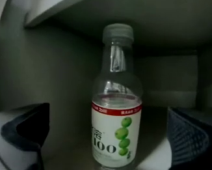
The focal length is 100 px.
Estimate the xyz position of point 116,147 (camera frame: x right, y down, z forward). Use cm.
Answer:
(1.3, 8.0, 12.1)

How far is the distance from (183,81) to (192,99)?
0.072 m

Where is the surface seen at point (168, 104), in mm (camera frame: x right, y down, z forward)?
(219, 78, 327)

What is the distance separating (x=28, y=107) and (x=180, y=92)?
38.9 centimetres

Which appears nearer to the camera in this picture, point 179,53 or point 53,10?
point 53,10

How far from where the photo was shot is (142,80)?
359 mm

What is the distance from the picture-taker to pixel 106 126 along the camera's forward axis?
116 mm

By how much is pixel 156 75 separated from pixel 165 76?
1.26 inches

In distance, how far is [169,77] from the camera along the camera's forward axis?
0.309m

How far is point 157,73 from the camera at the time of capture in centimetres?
32.6

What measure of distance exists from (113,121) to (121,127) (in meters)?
0.012

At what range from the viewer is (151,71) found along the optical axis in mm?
336

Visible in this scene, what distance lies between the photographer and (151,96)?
35.3 centimetres

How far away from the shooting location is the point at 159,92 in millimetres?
334

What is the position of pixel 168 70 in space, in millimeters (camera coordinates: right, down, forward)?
(215, -41, 306)

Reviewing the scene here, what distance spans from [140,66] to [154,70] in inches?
2.17

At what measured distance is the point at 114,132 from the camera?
116 millimetres

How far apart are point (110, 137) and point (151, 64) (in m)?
0.296

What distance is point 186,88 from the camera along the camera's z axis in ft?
0.930
